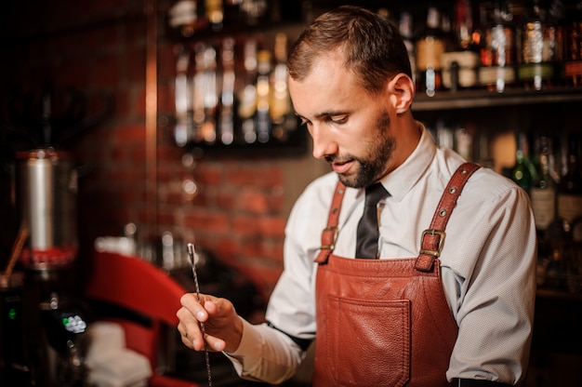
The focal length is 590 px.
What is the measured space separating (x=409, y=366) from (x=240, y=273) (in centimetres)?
142

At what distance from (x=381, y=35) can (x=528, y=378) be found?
46.2 inches

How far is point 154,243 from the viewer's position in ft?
8.36

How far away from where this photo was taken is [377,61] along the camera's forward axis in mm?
1336

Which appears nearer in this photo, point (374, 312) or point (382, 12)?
point (374, 312)

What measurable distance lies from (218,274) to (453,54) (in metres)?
1.26

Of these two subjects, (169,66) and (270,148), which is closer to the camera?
(270,148)

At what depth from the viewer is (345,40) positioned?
1.32 m

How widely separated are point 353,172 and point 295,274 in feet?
1.26

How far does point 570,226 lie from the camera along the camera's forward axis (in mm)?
1740

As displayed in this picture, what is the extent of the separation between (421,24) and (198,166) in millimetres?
1287

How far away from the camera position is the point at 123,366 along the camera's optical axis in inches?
74.3

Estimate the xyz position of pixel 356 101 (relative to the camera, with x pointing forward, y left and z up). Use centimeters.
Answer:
(133, -15, 21)

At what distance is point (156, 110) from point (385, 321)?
6.41 ft

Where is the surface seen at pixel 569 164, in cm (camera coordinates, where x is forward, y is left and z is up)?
(179, -85, 9)

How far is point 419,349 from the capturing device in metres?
1.30

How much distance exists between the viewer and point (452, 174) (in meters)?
1.45

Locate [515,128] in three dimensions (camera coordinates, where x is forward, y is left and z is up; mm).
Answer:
(1930, -735, 211)

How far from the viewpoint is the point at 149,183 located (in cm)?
298

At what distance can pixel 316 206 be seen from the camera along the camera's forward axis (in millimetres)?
1623

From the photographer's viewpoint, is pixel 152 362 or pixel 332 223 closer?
pixel 332 223

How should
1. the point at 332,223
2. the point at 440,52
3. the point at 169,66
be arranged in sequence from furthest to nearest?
the point at 169,66, the point at 440,52, the point at 332,223

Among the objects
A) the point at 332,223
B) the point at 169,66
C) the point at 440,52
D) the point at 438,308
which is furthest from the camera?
the point at 169,66
